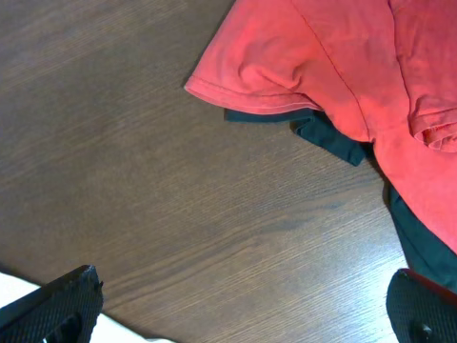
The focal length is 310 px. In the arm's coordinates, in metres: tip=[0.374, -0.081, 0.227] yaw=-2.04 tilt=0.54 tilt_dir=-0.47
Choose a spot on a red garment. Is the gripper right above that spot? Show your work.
Red garment: at (423, 82)
Going straight down, the gripper lands at: (244, 229)
Offset right in the image ≈ 0.188 m
Offset up in the image ≈ 0.157 m
Image right, in the arm's axes = (cos(yaw), sin(yaw)) = (cos(-2.04), sin(-2.04)) = (-0.452, -0.892)
Image up, in the arm's axes = (-sin(yaw), cos(yaw)) = (0.892, -0.452)
Move = offset right * image right + offset up * image up = 0.188 * (-0.452, -0.892) + 0.157 * (0.892, -0.452) = (0.055, -0.239) m
Goal = tip + move = (0.374, -0.081) + (0.055, -0.239) = (0.429, -0.320) m
Length of the move = sqrt(0.055^2 + (-0.239)^2) = 0.245 m
Lined up (within 0.02 m)? 0.245 >= 0.02, so no
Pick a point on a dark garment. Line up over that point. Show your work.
Dark garment: at (433, 261)
Going straight down, the gripper lands at: (244, 229)
Offset right in the image ≈ 0.200 m
Offset up in the image ≈ -0.031 m
Image right, in the arm's axes = (cos(yaw), sin(yaw)) = (cos(-2.04), sin(-2.04)) = (-0.452, -0.892)
Image up, in the arm's axes = (-sin(yaw), cos(yaw)) = (0.892, -0.452)
Move = offset right * image right + offset up * image up = 0.200 * (-0.452, -0.892) + (-0.031) * (0.892, -0.452) = (-0.118, -0.164) m
Goal = tip + move = (0.374, -0.081) + (-0.118, -0.164) = (0.256, -0.245) m
Length of the move = sqrt((-0.118)^2 + (-0.164)^2) = 0.202 m
Lined up before moving (within 0.02 m)? 0.202 >= 0.02, so no
